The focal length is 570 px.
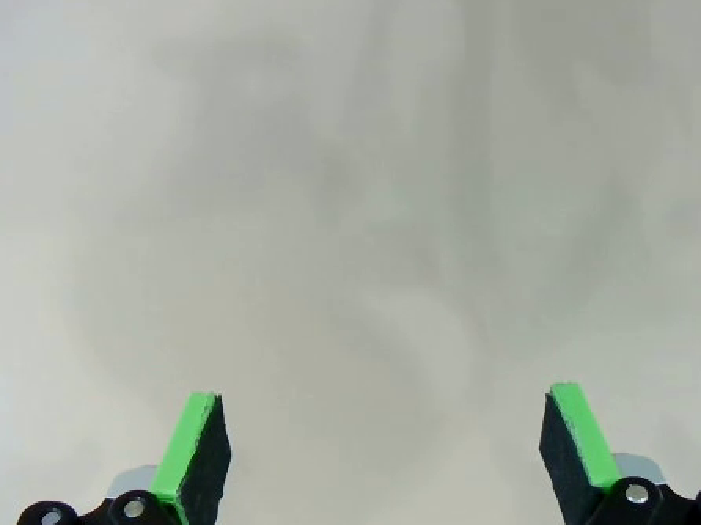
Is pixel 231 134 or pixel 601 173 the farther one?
pixel 231 134

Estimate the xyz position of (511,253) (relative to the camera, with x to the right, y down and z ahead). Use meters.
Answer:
(0.084, -0.004, 0.290)

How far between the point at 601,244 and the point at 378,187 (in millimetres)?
124

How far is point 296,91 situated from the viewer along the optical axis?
300 mm

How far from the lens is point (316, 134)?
0.300 metres

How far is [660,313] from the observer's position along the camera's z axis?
0.925 feet

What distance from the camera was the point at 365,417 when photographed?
302mm

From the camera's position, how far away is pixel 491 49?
28.8cm

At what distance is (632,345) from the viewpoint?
0.284 metres

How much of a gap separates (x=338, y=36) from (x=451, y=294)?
0.153 m

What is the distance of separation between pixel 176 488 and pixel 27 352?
28.5 centimetres

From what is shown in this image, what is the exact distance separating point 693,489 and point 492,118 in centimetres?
25.3

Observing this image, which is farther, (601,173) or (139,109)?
(139,109)

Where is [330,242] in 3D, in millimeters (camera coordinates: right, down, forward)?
(-10, -10, 301)

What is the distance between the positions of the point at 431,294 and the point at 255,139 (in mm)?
127

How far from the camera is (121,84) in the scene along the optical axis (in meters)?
0.312

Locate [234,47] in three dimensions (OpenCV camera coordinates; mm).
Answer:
(-67, -121, 303)

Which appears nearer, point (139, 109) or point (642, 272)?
point (642, 272)

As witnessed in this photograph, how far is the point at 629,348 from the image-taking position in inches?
11.21

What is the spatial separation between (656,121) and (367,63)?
16.5 cm

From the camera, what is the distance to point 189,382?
31.3cm
